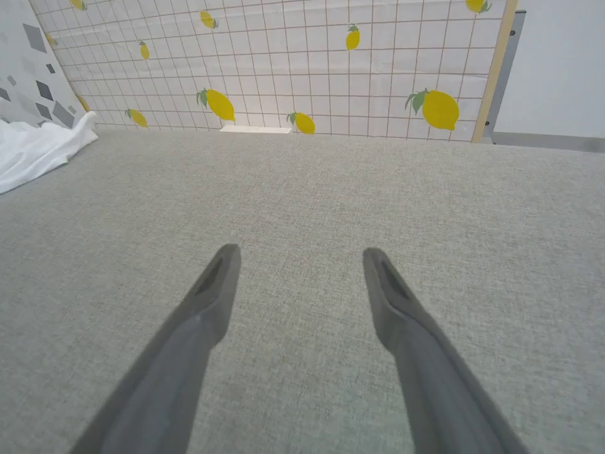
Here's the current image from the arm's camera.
### What's the depth of the point at [146, 206] in this frame? Answer in cm. No need to be exact.
22 centimeters.

### closest to cam between the point at [445, 396] and the grey-patterned panel at [6, 50]?
The point at [445, 396].

### If I'm looking through this camera, how far away is the point at [278, 363]? Answer in cm. No need to be exact.
12 centimeters.

### What is the distance between the point at [518, 354] and the grey-patterned panel at [6, 50], measured point to point? Answer in cm. No need to be exact.
151 centimeters.

